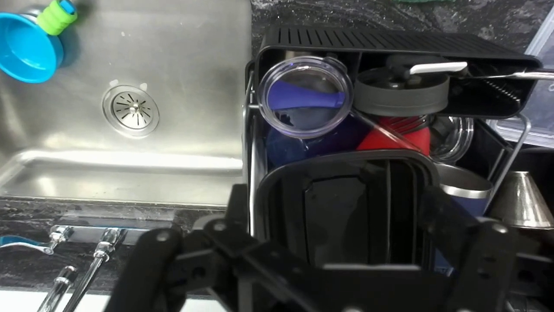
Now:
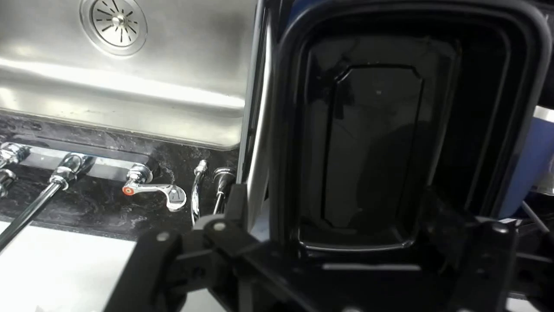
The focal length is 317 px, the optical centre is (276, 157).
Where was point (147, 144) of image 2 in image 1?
[169, 212]
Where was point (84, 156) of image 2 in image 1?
[118, 229]
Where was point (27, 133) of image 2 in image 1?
[70, 215]
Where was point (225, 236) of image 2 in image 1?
on the gripper
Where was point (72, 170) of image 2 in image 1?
[110, 243]
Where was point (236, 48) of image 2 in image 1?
[233, 118]
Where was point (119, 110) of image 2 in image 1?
[142, 184]
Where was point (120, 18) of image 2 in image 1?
[135, 106]
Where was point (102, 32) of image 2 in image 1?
[122, 119]
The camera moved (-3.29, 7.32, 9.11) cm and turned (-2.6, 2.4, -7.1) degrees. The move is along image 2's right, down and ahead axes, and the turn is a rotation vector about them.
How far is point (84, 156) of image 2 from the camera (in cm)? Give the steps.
Match in image 1: (118, 229)
Lens distortion: small
Without the rotation = (118, 229) rotated by (2.6, -2.4, 7.1) degrees = (95, 194)
Parallax in y = 194 - 156 = 38 px
Pixels from centre = 194 - 157 = 37 px
Depth = (focal length × move down - pixels from centre × move ahead) / parallax = (317 × 7.32 - 37 × 9.11) / 38 = (2320.44 - 337.07) / 38 = 1983.37 / 38 = 52.2 cm
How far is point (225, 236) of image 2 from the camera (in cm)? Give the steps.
Match in image 1: it moves with the camera, so can't triangulate
Estimated depth ≈ 11.0 cm
